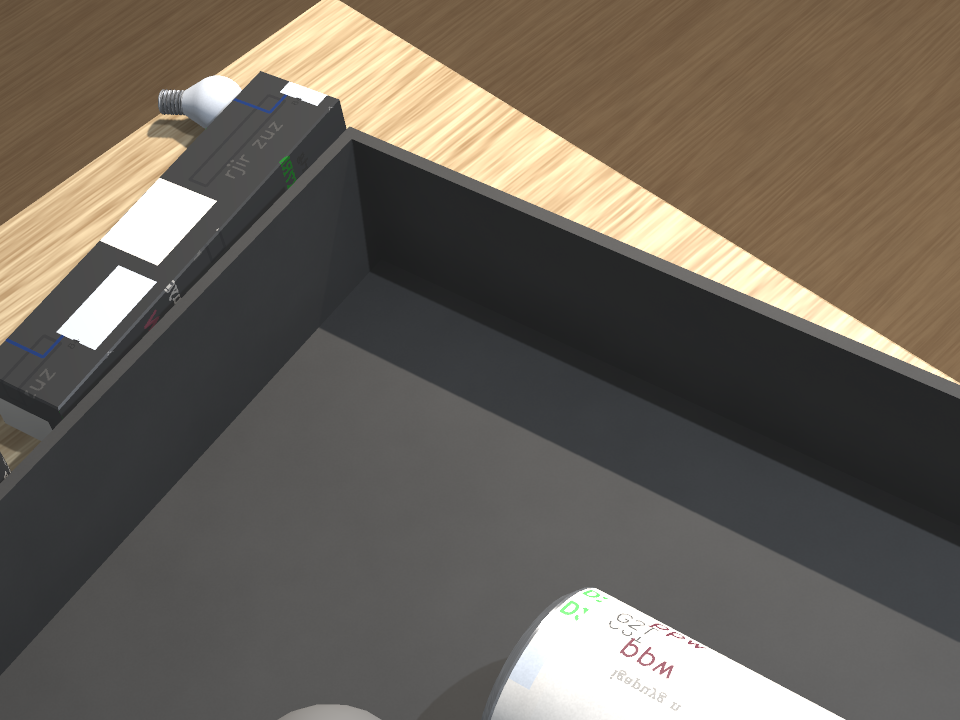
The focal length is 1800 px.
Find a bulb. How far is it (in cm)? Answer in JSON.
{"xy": [200, 99], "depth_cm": 82.4}
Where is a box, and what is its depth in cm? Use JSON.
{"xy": [162, 248], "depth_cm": 74.7}
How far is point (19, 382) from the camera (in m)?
0.710
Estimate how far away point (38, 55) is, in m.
1.891
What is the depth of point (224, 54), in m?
1.855
